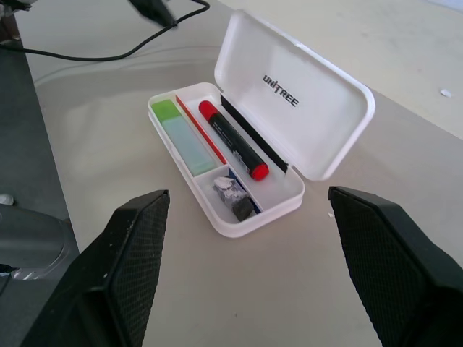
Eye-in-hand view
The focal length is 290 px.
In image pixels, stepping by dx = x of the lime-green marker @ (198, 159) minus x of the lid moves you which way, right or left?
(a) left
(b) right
(a)
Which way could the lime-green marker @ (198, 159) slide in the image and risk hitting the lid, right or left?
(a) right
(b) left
(a)
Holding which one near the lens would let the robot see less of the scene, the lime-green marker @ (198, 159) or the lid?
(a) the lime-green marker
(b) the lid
(b)
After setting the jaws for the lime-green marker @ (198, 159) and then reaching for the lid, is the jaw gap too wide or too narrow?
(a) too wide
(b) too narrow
(b)
